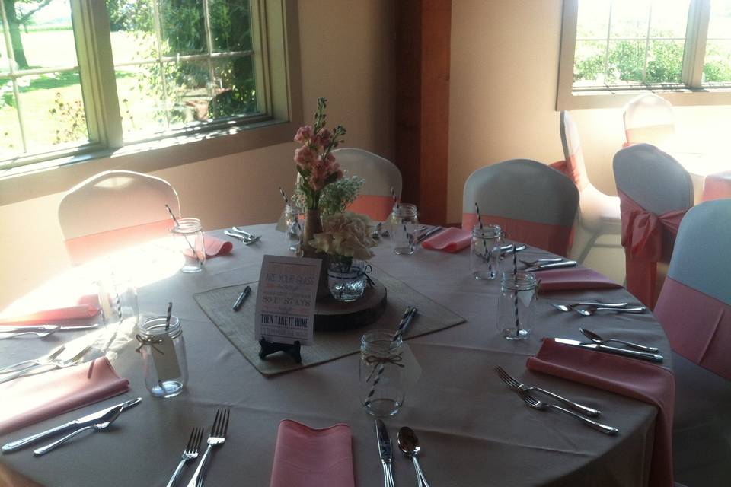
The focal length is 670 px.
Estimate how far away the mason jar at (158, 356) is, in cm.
126.5
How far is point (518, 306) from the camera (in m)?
1.468
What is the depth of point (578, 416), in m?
1.182
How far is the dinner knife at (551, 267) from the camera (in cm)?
185.4
